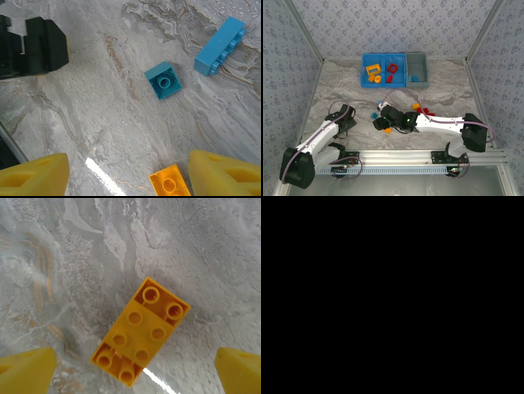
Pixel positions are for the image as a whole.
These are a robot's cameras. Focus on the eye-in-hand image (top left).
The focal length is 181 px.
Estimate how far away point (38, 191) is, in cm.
6.4
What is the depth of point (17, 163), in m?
0.260
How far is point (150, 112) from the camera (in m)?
0.230
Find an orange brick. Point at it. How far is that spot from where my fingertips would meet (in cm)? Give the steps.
Where the fingertips would meet: at (128, 159), depth ≈ 9.3 cm
Orange brick: at (170, 188), depth ≈ 18.3 cm
Forward = object depth - fingertip depth = 18.3 - 9.3 = 9.0 cm
Right of the fingertips ≈ 4.4 cm
Down from the fingertips ≈ 6.4 cm
Total distance = sqrt(forward^2 + right^2 + down^2) = sqrt(9.0^2 + 4.4^2 + 6.4^2) = 11.9 cm
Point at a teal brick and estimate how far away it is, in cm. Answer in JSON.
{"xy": [164, 79], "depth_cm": 22.1}
